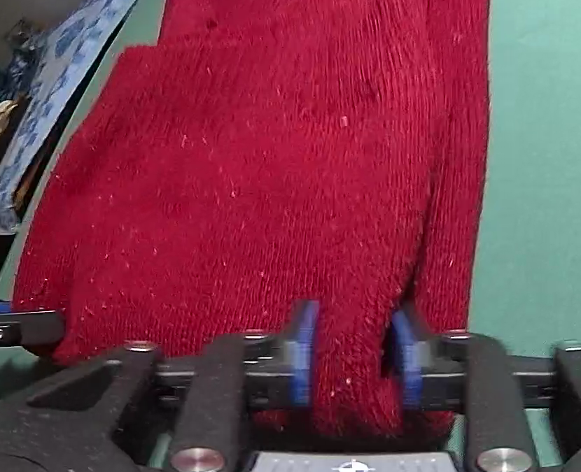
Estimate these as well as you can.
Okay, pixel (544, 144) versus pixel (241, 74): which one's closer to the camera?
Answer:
That would be pixel (544, 144).
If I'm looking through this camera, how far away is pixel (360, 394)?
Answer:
I'd say 13.7 centimeters.
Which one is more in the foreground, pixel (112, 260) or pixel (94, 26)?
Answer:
Pixel (112, 260) is the nearer one.
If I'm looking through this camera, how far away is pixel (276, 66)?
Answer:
23.9 centimeters.
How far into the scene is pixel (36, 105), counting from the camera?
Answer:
Looks like 68.1 centimeters.
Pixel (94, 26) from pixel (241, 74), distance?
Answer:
54.0 centimeters
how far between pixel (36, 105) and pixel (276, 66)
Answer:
About 58.4 centimeters apart.
